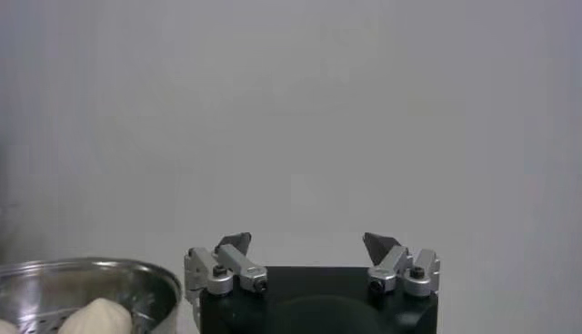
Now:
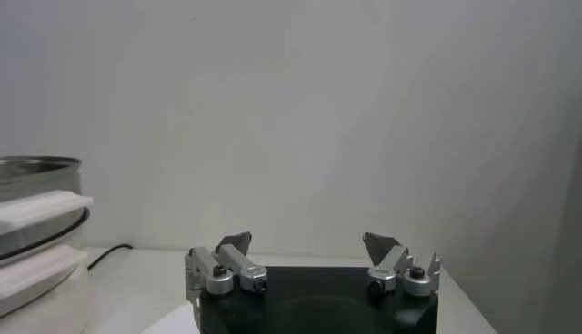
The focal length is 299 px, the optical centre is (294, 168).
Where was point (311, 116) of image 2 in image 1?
[465, 248]
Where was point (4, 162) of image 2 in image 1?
[121, 267]
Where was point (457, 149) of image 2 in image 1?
out of view
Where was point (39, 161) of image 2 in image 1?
[149, 271]
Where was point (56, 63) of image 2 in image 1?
[187, 150]
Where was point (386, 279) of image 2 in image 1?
on the gripper
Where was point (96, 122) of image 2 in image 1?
[211, 212]
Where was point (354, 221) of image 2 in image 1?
out of view
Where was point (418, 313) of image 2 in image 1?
on the gripper
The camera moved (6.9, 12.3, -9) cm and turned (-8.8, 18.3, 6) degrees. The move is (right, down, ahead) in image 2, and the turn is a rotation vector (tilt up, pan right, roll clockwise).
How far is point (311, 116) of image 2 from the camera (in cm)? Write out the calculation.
Match in image 1: (465, 248)
Lens distortion: small
Corrected for the turn = (465, 248) rotated by (8.8, -18.3, -6) degrees = (356, 183)
Shift in y = 183 - 116 = 67 px
Pixels from centre = 183 - 168 = 15 px
Depth = (focal length × move down - pixels from centre × move ahead) / shift = (299 × 12.3 - 15 × (-9)) / 67 = (3677.7 - (-135)) / 67 = 3812.7 / 67 = 56.9 cm
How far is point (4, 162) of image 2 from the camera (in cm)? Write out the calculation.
Match in image 1: (121, 267)
Lens distortion: small
Corrected for the turn = (121, 267) rotated by (8.8, -18.3, -6) degrees = (-14, 265)
Shift in y = 265 - 162 = 103 px
Pixels from centre = 265 - 168 = 97 px
Depth = (focal length × move down - pixels from centre × move ahead) / shift = (299 × 12.3 - 97 × (-9)) / 103 = (3677.7 - (-873)) / 103 = 4550.7 / 103 = 44.2 cm
